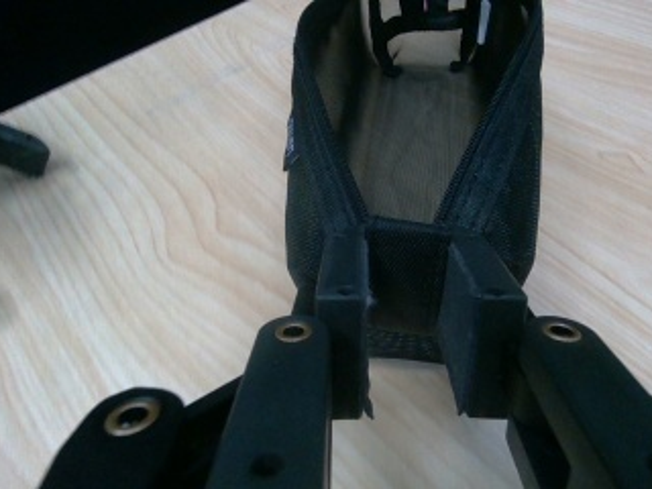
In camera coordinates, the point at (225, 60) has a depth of 12.4 inches.
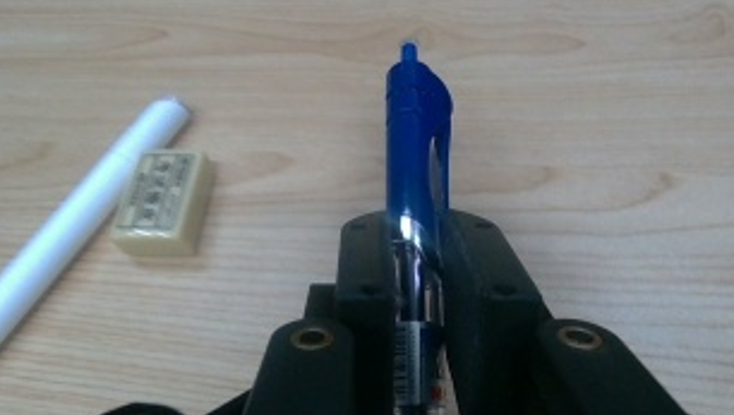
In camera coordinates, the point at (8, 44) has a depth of 9.0 inches.
